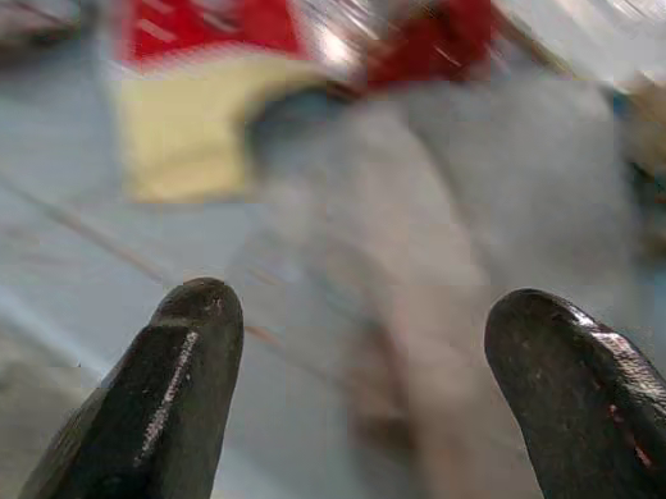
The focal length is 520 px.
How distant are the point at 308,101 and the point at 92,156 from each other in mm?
83

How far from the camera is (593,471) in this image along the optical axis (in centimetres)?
6.8

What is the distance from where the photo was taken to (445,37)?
19.5cm

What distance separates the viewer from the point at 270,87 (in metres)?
0.20

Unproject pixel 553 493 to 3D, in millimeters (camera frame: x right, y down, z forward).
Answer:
(35, 38, 81)

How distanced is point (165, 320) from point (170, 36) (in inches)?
6.81

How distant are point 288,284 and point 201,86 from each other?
0.294 ft

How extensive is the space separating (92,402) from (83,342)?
0.271 feet

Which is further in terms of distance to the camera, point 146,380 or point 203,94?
point 203,94

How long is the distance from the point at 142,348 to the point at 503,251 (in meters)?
0.11

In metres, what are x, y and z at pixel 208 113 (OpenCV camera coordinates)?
(-0.045, -0.049, 0.188)

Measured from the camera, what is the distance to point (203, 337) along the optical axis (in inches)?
2.86

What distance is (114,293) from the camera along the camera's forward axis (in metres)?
0.15

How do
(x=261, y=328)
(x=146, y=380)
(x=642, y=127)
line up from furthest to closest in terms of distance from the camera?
(x=642, y=127) → (x=261, y=328) → (x=146, y=380)

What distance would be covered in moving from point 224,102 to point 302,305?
0.287ft

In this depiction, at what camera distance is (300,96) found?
0.668 ft

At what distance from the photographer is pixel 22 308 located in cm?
14.6

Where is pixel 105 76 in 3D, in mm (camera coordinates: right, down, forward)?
(-100, -76, 230)

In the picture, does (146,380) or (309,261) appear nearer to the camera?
(146,380)

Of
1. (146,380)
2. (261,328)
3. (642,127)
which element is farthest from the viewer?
(642,127)

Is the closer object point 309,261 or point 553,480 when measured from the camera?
point 553,480

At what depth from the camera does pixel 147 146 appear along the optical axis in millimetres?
181

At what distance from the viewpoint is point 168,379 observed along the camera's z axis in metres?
0.07
